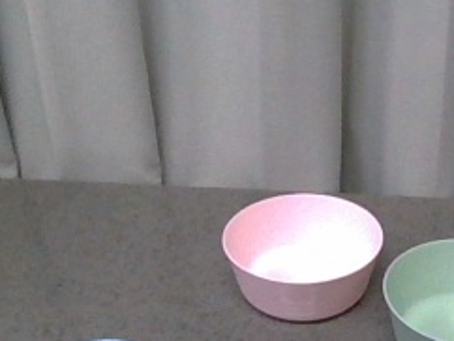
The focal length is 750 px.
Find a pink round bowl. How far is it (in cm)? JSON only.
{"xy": [302, 252], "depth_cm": 61.1}
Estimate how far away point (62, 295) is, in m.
0.571
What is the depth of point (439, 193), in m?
0.713
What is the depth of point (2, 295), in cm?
57.1
